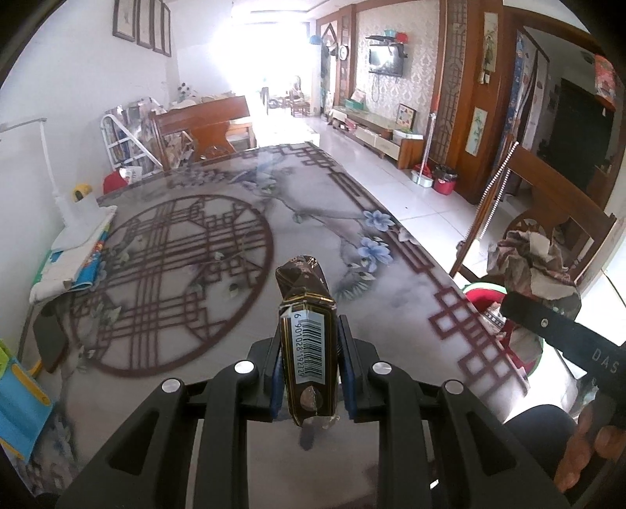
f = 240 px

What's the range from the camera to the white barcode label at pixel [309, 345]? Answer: 83 millimeters.
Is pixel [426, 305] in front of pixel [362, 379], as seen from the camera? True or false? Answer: False.
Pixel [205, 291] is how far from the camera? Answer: 319 millimeters.
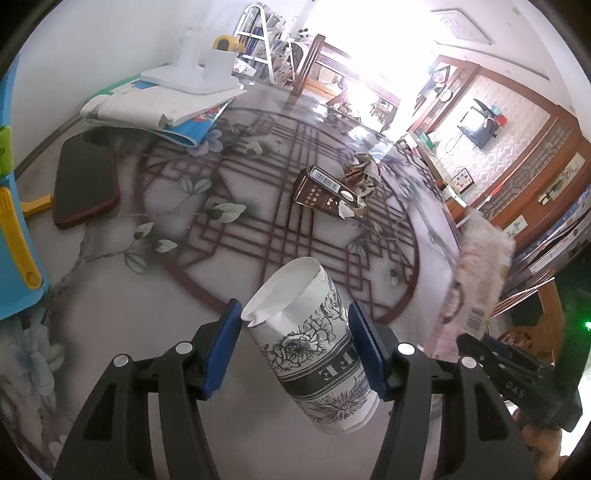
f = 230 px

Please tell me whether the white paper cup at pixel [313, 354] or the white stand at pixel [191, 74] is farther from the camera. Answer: The white stand.
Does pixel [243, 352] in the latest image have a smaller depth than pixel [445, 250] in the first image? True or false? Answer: True.
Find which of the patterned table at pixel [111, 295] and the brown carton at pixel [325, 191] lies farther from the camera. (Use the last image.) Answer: The brown carton.
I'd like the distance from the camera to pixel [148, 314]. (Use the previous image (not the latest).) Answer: 284 millimeters.
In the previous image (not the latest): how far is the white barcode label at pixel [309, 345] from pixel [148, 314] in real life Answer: 315 millimeters.
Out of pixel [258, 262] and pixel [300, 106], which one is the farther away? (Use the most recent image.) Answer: Pixel [300, 106].
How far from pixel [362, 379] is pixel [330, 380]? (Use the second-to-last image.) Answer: 17 millimeters.
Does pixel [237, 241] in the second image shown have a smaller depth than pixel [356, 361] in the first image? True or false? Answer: False.
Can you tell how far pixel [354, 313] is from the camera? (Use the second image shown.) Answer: 106 millimeters.
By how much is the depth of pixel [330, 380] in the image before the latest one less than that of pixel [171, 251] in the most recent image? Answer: 90 millimeters.
